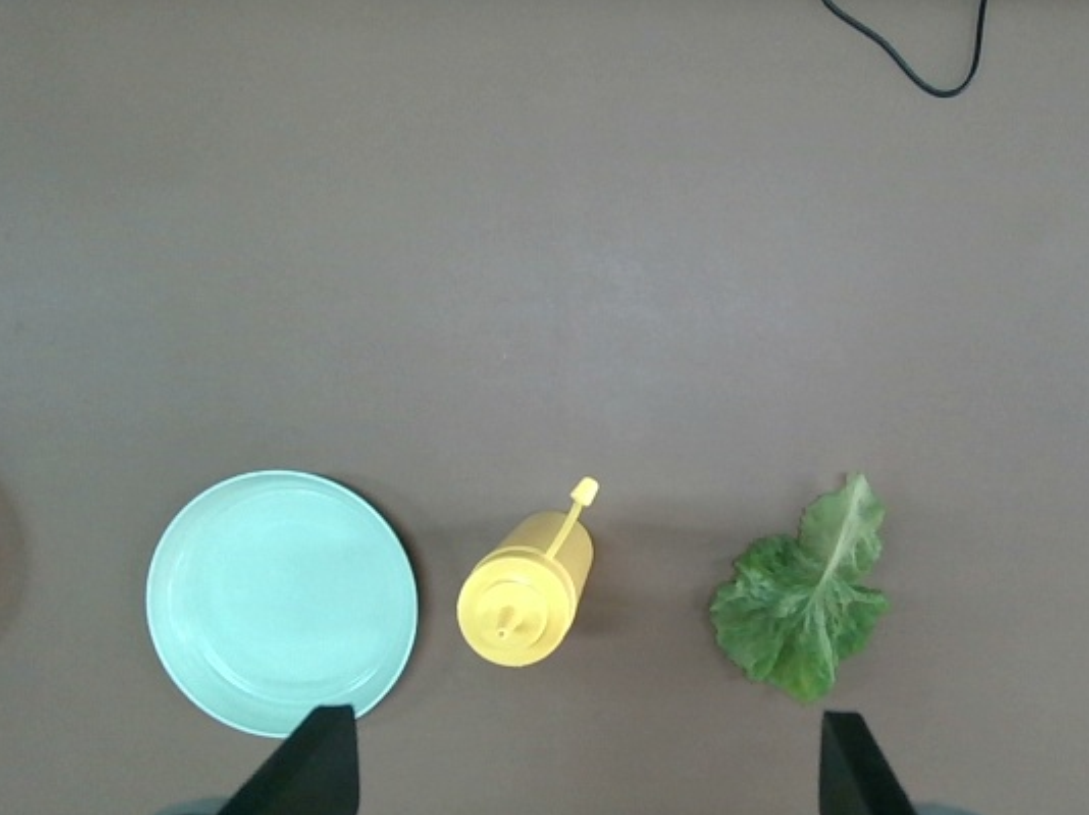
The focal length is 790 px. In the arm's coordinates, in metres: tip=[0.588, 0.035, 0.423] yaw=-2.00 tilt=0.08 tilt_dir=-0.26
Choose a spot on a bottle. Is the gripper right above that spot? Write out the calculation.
Bottle: pixel (527, 593)
Going straight down, the gripper lands at: (637, 503)
Offset right in the image ≈ -0.055 m
Offset up in the image ≈ -0.029 m
Image right, in the arm's axes = (cos(yaw), sin(yaw)) = (cos(-2.00), sin(-2.00)) = (-0.416, -0.909)
Image up, in the arm's axes = (-sin(yaw), cos(yaw)) = (0.909, -0.416)
Move = offset right · image right + offset up · image up = -0.055 · (-0.416, -0.909) + (-0.029) · (0.909, -0.416) = (-0.003, 0.062) m
Goal = tip + move = (0.588, 0.035) + (-0.003, 0.062) = (0.585, 0.097) m
Distance to move = √((-0.003)² + 0.062²) = 0.062 m
Lined up (within 0.02 m)? 0.062 ≥ 0.02, so no
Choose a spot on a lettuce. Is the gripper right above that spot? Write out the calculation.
Lettuce: pixel (806, 608)
Going straight down, the gripper lands at: (637, 503)
Offset right in the image ≈ 0.122 m
Offset up in the image ≈ -0.077 m
Image right, in the arm's axes = (cos(yaw), sin(yaw)) = (cos(-2.00), sin(-2.00)) = (-0.416, -0.909)
Image up, in the arm's axes = (-sin(yaw), cos(yaw)) = (0.909, -0.416)
Move = offset right · image right + offset up · image up = 0.122 · (-0.416, -0.909) + (-0.077) · (0.909, -0.416) = (-0.121, -0.079) m
Goal = tip + move = (0.588, 0.035) + (-0.121, -0.079) = (0.467, -0.044) m
Distance to move = √((-0.121)² + (-0.079)²) = 0.145 m
Lined up (within 0.02 m)? 0.145 ≥ 0.02, so no
